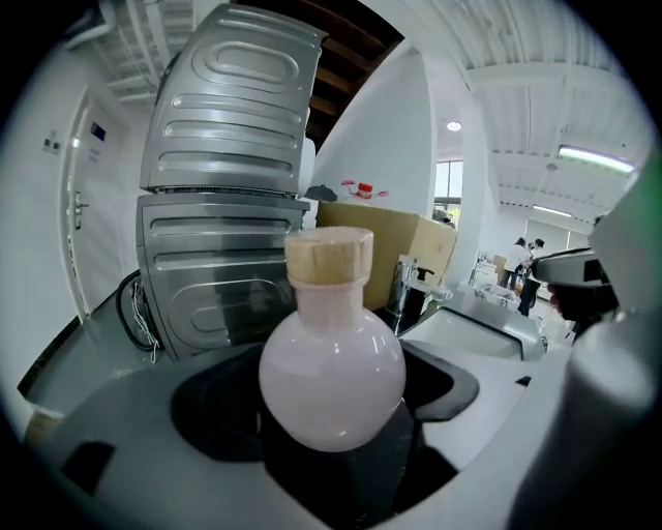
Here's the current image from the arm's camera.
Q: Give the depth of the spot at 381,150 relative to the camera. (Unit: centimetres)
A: 107.3
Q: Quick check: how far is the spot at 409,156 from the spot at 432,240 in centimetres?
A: 80.4
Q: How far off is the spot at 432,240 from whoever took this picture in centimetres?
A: 49.8
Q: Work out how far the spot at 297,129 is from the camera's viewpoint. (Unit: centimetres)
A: 40.2
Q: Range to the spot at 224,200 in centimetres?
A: 36.2
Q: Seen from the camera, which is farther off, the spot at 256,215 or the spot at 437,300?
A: spot at 437,300
